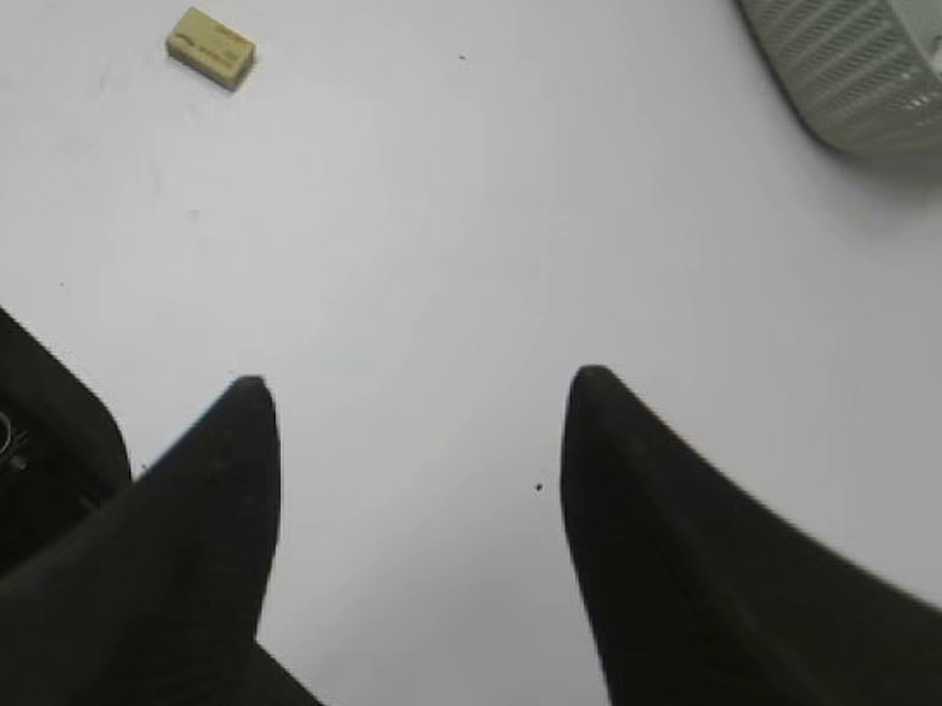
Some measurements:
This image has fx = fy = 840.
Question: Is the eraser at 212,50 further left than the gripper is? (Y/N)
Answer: Y

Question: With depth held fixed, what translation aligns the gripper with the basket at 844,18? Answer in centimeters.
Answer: right: 18.8 cm and up: 1.6 cm

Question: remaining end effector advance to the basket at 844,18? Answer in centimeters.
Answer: about 27.7 cm

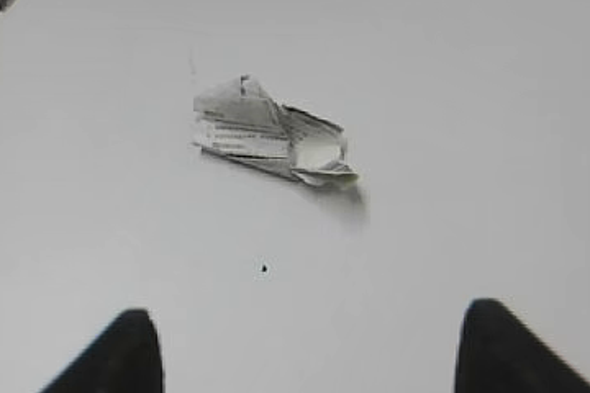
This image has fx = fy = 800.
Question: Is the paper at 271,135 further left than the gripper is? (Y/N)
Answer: Y

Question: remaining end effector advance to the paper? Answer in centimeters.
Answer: about 26.3 cm

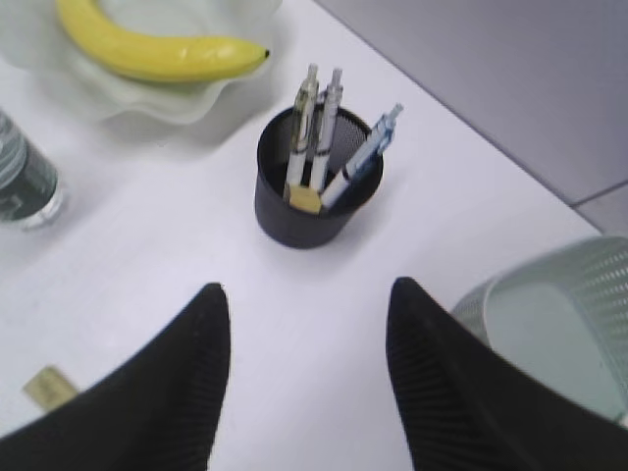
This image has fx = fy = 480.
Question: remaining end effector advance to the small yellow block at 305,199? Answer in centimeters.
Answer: about 21.8 cm

